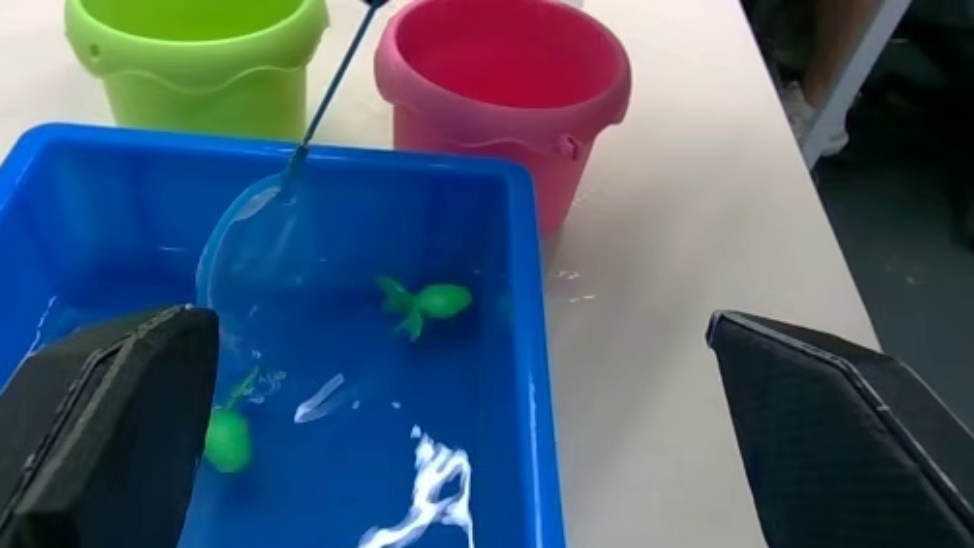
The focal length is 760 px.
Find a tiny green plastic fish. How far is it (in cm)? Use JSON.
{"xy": [440, 301], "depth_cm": 30.5}
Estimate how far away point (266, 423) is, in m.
0.28
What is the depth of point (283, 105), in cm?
34.6
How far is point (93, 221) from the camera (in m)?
0.30
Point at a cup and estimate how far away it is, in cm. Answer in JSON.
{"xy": [194, 62], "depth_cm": 31.3}
